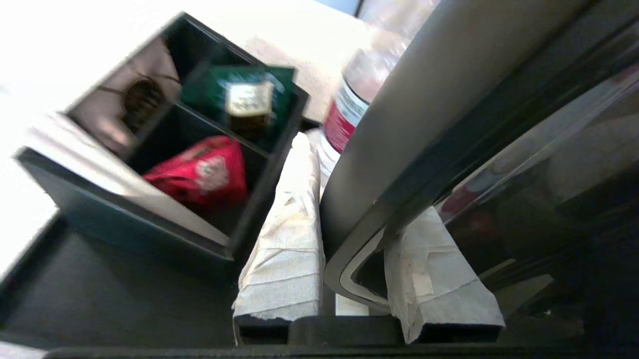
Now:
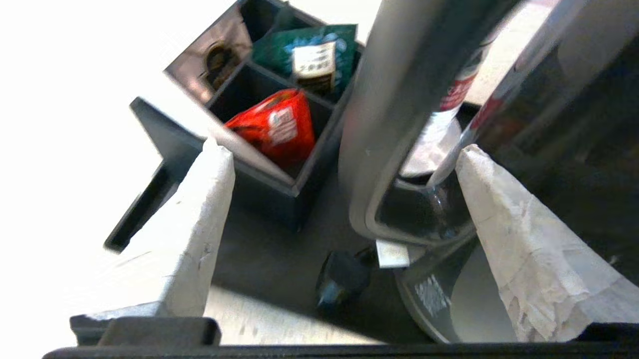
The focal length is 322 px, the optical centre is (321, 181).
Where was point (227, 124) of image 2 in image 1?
[148, 177]
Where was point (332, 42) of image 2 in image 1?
[270, 83]
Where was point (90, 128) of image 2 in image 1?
out of view
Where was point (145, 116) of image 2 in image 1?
[36, 167]
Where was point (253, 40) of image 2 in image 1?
[179, 72]
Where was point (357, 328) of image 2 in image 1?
out of view
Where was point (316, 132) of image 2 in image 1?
[248, 182]
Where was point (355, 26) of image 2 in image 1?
[293, 70]
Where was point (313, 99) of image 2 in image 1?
[249, 147]
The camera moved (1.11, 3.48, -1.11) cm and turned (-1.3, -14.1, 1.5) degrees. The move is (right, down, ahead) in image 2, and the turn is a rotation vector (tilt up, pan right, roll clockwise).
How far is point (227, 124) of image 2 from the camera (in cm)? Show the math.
Same point in image 1: (148, 177)
Lens distortion: small
Without the rotation = (148, 177) rotated by (1.3, 14.1, -1.5) degrees = (240, 173)
Shift in y = 173 - 124 = 49 px
Pixels from centre = 173 - 181 = -8 px
Depth = (focal length * move down - pixels from centre * move ahead) / shift = (322 * 3.48 - (-8) * (-1.11)) / 49 = (1120.56 - 8.88) / 49 = 1111.68 / 49 = 22.7 cm
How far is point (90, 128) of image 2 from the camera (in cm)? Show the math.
Same point in image 1: out of view, so can't triangulate
Estimated depth: about 28.0 cm
